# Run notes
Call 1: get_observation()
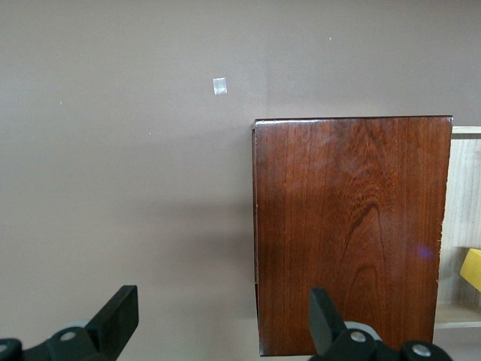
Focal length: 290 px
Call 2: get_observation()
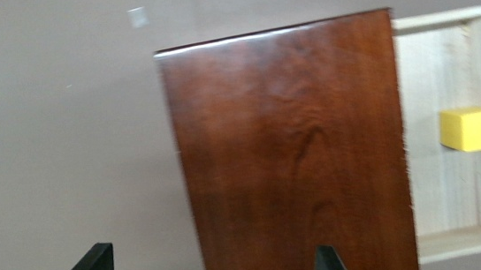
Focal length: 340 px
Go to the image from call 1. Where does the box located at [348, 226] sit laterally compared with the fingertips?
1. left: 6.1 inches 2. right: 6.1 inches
2
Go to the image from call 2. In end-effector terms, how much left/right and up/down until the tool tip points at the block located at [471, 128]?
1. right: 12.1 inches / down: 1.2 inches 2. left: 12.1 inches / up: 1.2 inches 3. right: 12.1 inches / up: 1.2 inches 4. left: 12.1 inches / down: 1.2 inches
3
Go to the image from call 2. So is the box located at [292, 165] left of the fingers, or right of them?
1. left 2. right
2
